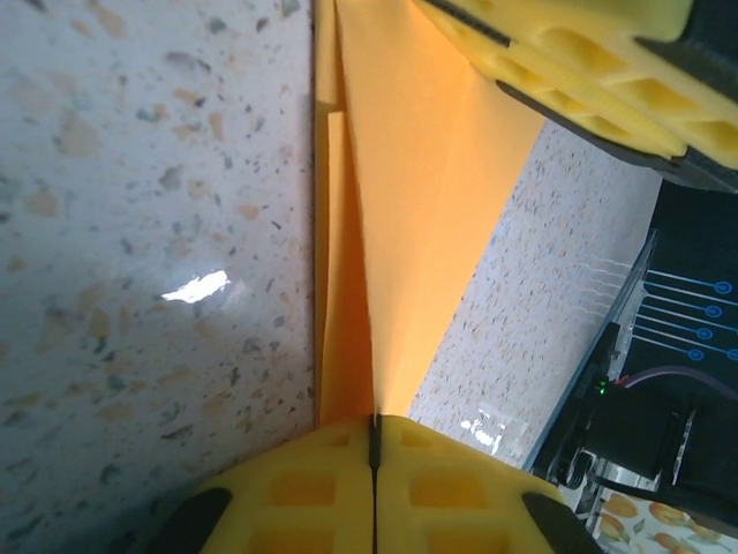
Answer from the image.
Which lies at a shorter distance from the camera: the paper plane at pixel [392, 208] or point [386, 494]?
Point [386, 494] is closer.
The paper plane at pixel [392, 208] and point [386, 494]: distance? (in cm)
I'd say 5 cm.
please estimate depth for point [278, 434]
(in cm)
Somewhere near 8 cm.
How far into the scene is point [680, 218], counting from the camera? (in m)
Roughly 0.56 m.
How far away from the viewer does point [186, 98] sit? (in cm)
It's about 5 cm away.
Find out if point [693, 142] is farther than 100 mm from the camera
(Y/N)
N
